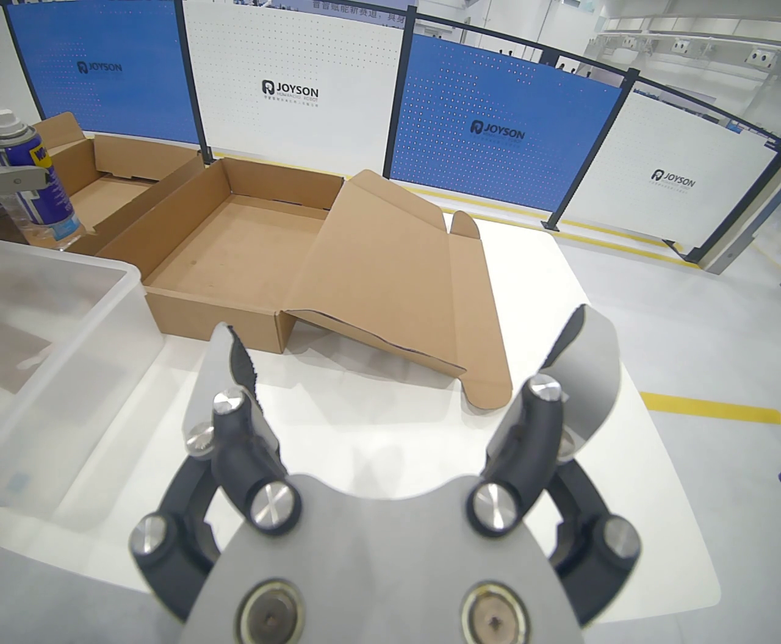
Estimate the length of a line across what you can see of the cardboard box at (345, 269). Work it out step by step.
Real size ≈ 48.0 cm
Opposite edges: (137, 220), (494, 305)
Size in the image = √((494 − 137)² + (305 − 220)²) = 367 px
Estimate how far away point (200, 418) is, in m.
0.084
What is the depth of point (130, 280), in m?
0.235
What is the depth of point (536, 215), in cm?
249.8
